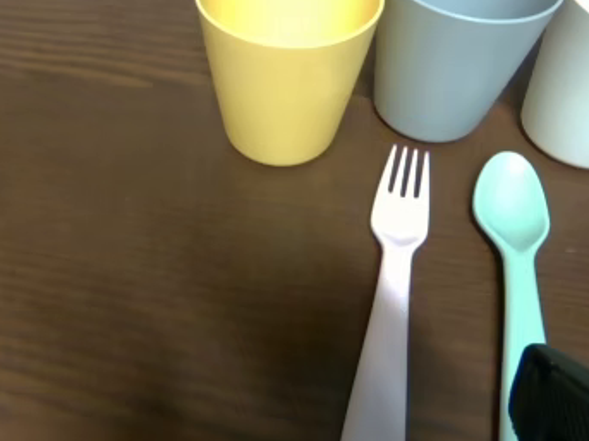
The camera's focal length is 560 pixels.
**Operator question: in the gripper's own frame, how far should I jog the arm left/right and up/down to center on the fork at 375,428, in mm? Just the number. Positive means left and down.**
[-48, 92]

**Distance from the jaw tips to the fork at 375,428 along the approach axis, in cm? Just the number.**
6.5

